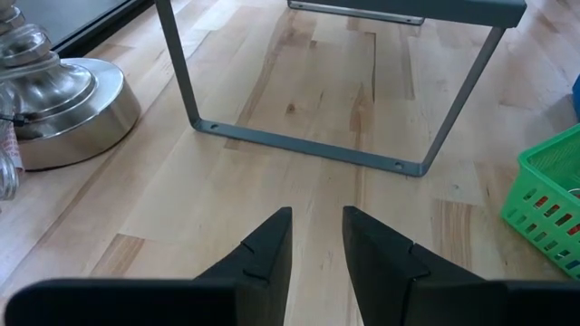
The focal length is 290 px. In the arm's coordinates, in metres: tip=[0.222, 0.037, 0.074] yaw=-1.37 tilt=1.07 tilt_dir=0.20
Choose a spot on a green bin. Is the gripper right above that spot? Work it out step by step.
Green bin: at (553, 208)
Going straight down, the gripper lands at: (308, 298)
Gap right in the picture ≈ 0.148 m
Gap up in the picture ≈ 0.038 m
Picture right, in the arm's axes = (cos(yaw), sin(yaw)) = (cos(-1.37), sin(-1.37)) = (0.199, -0.980)
Picture up, in the arm's axes = (-sin(yaw), cos(yaw)) = (0.980, 0.199)
Move = gap right × picture right + gap up × picture up = 0.148 × (0.199, -0.980) + 0.038 × (0.980, 0.199) = (0.067, -0.137) m
New position = tip + move = (0.222, 0.037) + (0.067, -0.137) = (0.289, -0.100) m
Length of the move = √(0.067² + (-0.137)²) = 0.153 m
Lined up (within 0.02 m)? 0.153 ≥ 0.02, so no
